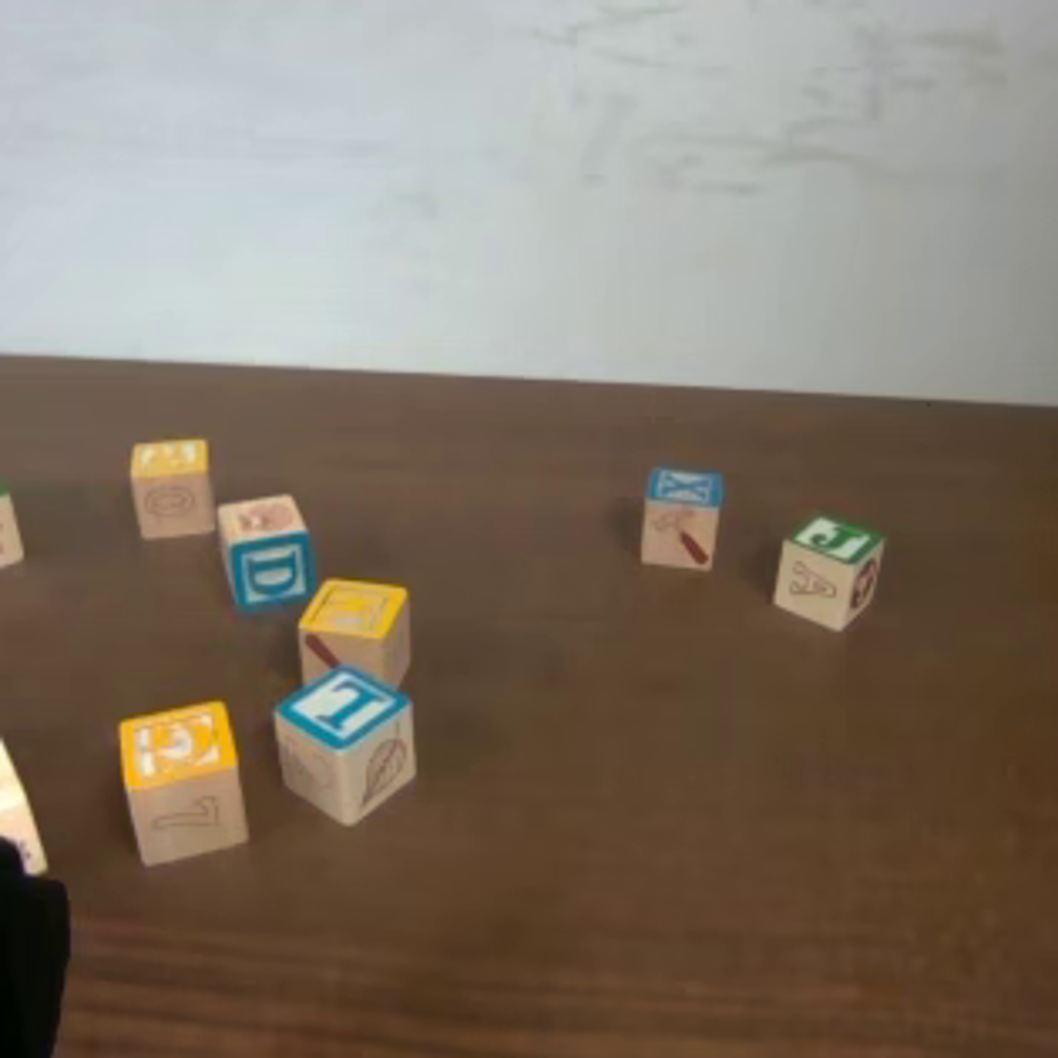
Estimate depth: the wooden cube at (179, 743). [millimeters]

313 millimeters

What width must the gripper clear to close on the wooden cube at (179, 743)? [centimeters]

2.8 centimeters

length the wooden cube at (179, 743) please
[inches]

1.6 inches

